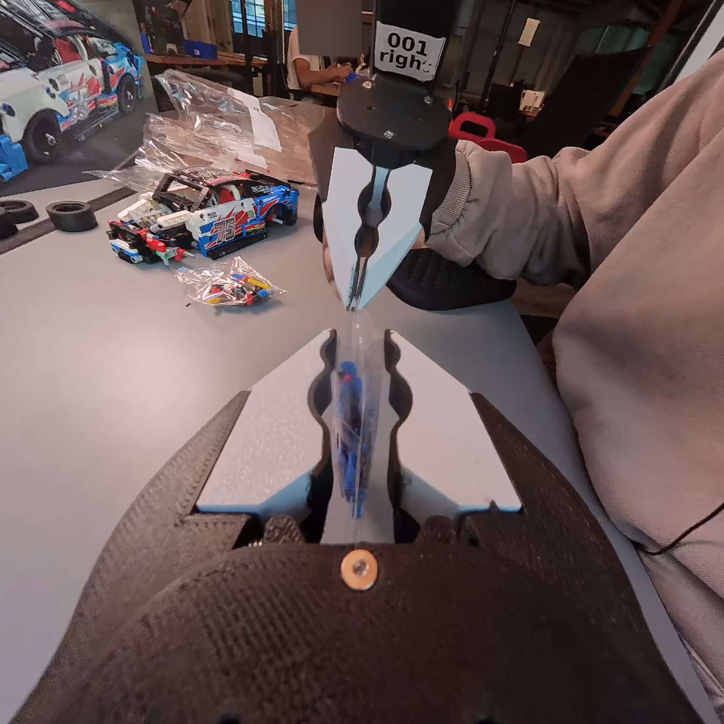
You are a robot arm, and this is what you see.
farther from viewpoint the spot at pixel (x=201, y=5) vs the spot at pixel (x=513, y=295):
spot at pixel (x=201, y=5)
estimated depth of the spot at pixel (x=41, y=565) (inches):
6
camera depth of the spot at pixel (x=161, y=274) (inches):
13
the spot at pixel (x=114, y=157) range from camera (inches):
20
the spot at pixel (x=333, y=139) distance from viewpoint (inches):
7
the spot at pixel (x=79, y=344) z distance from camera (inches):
10
